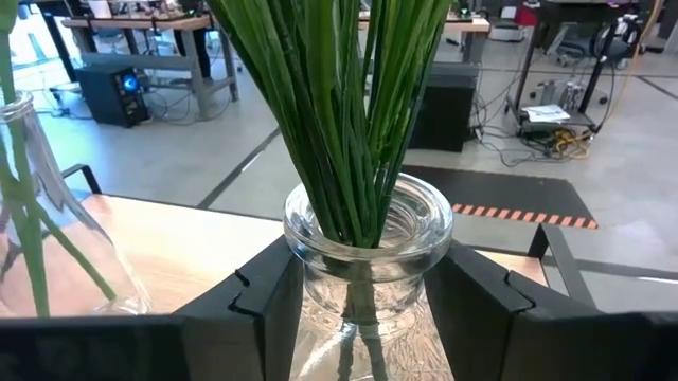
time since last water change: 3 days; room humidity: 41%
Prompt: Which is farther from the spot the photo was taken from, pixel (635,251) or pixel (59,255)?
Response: pixel (635,251)

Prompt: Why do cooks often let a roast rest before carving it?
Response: Resting helps the meat keep more of its juices when it is cut.

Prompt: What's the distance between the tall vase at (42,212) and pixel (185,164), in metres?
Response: 2.55

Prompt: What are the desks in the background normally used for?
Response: Desks are normally used as a surface to work at and put equipment on.

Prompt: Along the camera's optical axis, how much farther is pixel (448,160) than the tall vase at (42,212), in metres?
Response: 2.33

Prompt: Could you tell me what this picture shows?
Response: A gripper is around the neck of a clear glass vase full of green stems, with another glass vase to the left and a workspace with desks and cables behind.

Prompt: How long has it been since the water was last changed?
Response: It has been 3 days since the last water change.

